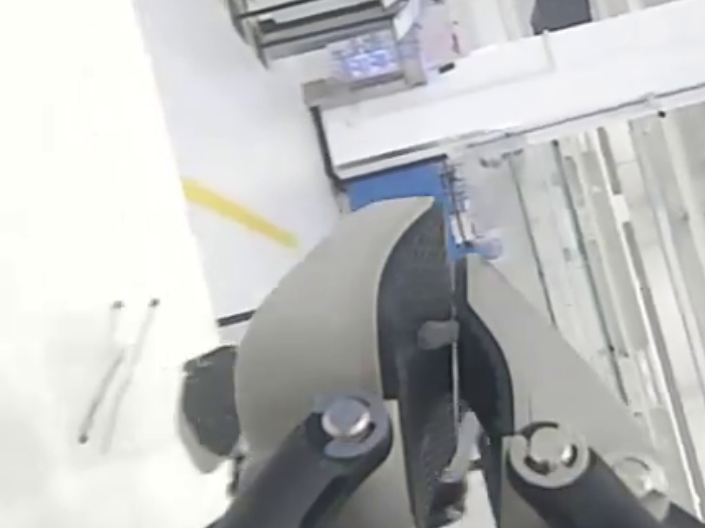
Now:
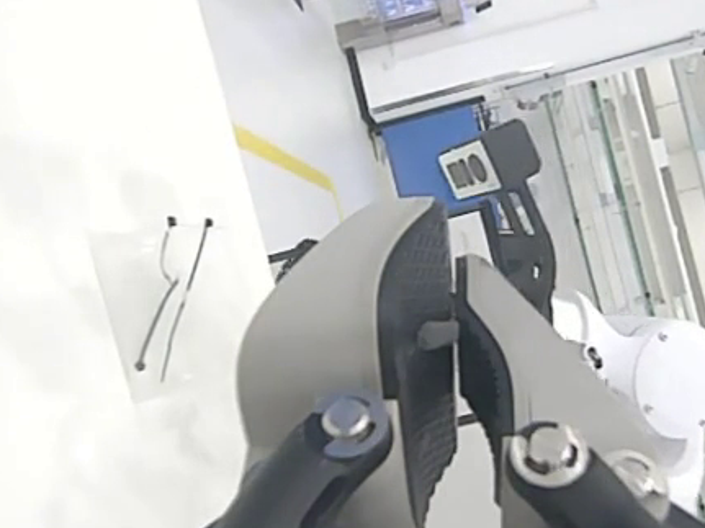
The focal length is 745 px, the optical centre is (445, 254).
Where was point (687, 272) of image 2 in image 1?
[650, 324]
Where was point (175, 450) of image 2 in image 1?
[115, 515]
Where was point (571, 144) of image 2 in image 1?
[534, 200]
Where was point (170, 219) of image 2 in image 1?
[117, 303]
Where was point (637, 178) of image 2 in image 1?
[599, 234]
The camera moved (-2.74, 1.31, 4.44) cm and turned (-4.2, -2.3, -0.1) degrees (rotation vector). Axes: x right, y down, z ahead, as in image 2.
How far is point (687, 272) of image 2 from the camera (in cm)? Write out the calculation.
Match in image 1: (650, 324)
Lens distortion: small
Corrected for the turn = (650, 324) rotated by (4.2, 2.3, 0.1) degrees = (682, 270)
Shift in x = 682 - 687 = -5 px, too small to triangulate
Depth by eye ≈ 503.9 cm
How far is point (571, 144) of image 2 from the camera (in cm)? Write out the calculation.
Match in image 1: (534, 200)
Lens distortion: small
Corrected for the turn = (534, 200) rotated by (4.2, 2.3, 0.1) degrees = (565, 144)
Shift in x = 565 - 571 = -6 px, too small to triangulate
Depth by eye ≈ 509.0 cm
